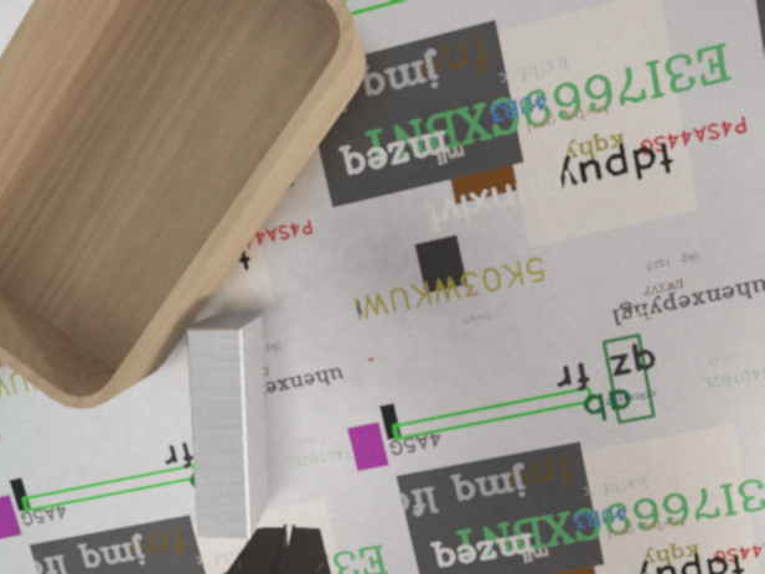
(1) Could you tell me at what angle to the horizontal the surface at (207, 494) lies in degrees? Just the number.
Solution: 0
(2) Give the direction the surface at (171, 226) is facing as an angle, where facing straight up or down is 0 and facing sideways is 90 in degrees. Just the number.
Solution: 0
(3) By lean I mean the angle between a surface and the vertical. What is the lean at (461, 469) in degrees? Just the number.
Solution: 90
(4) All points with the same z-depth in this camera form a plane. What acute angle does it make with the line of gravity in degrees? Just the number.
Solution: 82
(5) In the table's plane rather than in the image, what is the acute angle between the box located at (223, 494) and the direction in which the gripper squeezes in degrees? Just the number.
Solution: 89
